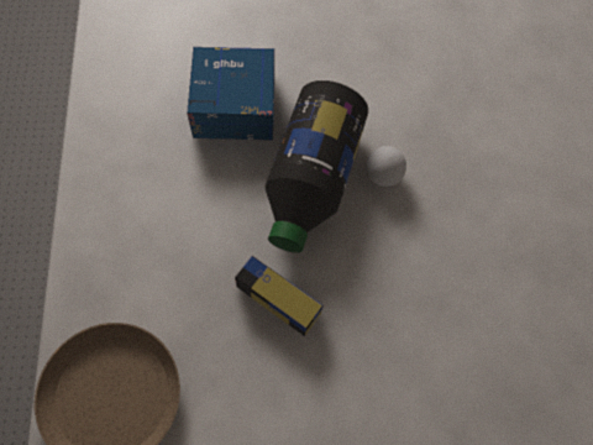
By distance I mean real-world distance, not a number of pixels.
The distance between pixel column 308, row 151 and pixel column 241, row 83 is 10.0cm.
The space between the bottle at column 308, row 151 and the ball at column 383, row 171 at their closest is 1.2cm.
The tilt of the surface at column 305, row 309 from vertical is 90 degrees.
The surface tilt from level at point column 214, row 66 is 0 degrees.
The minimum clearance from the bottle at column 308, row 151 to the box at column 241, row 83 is 1.4cm.
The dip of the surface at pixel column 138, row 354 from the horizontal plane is 0 degrees.
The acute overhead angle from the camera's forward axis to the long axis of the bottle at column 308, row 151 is 13 degrees.
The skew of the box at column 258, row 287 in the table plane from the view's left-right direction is 36 degrees.
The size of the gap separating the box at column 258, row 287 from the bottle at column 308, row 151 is 1.7cm.
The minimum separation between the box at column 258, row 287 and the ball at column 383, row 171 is 12.1cm.
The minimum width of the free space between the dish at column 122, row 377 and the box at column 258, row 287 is 7.4cm.
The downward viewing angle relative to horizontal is 67 degrees.
